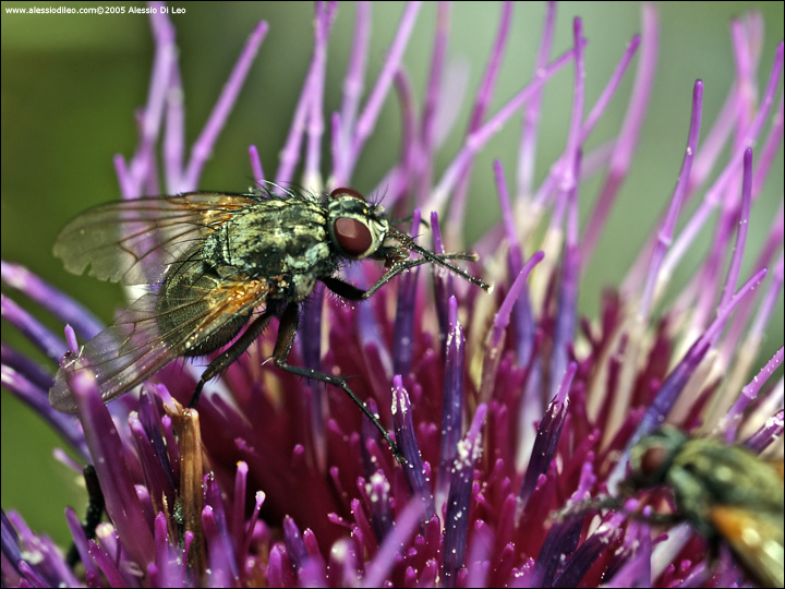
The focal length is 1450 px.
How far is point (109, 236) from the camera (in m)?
0.05
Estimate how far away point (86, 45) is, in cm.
5.4
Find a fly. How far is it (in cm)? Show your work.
Position in the image: (222, 276)
Endpoints: (56, 374), (474, 256)
Size in pixels = √((474 − 56)² + (374 − 256)²) = 434 px
Actual size ≈ 1.2 cm
Distance = focal length × actual size ÷ size in pixels = 1450 × 1.2 ÷ 434 = 4.0 cm
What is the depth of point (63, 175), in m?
0.05
